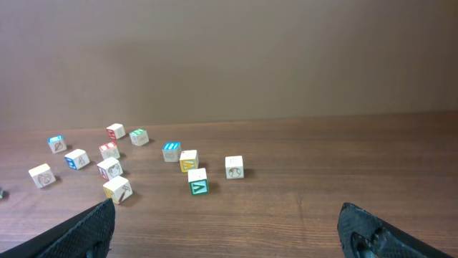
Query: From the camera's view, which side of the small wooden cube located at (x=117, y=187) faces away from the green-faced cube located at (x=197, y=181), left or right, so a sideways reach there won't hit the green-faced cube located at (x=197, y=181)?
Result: Left
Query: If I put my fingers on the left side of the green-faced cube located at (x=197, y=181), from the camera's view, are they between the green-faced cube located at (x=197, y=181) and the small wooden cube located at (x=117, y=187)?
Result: Yes
